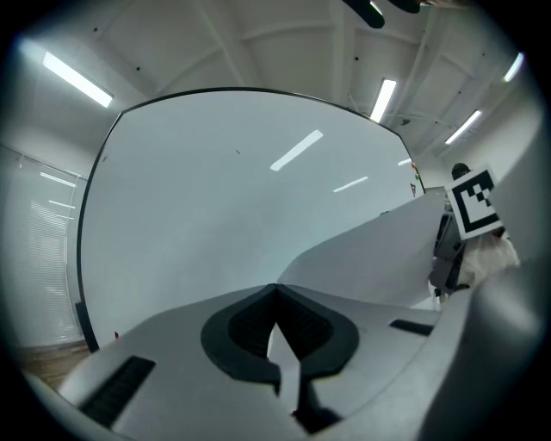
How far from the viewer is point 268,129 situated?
26.4 centimetres

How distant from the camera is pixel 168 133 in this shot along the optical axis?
214 mm

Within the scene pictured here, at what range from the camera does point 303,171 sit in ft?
0.83

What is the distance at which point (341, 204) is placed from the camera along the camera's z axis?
256 mm

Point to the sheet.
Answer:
(379, 249)

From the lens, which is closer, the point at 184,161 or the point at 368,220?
the point at 184,161

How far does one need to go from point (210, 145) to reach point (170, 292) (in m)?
0.28

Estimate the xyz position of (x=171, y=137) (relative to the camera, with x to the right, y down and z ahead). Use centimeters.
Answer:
(-23.0, -18.5, 21.4)

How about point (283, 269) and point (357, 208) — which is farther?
point (357, 208)

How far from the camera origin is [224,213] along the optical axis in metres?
0.21

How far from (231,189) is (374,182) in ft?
1.19

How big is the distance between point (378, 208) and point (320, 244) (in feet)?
0.67

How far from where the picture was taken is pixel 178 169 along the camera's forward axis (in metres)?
0.20

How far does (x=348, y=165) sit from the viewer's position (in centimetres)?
28.9

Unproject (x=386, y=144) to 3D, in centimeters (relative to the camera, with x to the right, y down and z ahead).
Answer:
(45.2, -30.9, 38.5)

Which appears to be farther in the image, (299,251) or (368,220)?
(368,220)

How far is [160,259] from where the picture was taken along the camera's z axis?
16.8cm

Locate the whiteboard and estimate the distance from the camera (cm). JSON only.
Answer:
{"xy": [215, 198], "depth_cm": 20.8}

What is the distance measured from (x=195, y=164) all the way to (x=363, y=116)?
0.65 meters
